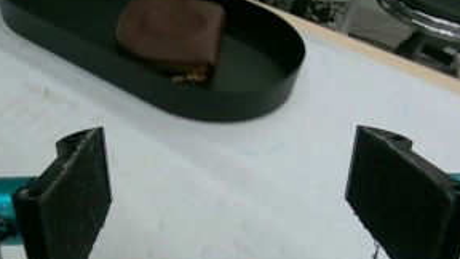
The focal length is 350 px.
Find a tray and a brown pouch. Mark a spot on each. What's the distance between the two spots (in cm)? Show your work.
Tray: at (61, 11), depth ≈ 33.6 cm
Brown pouch: at (171, 23), depth ≈ 28.5 cm
Difference in the image plane ≈ 11.6 cm
Depth difference = 33.6 − 28.5 = 5.1 cm
Straight-line distance = √(difference in the image plane² + depth difference²) = √(11.6² + 5.1²) = 12.7 cm
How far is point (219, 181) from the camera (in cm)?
21.9
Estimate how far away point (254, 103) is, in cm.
24.9
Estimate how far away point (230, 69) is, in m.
0.304
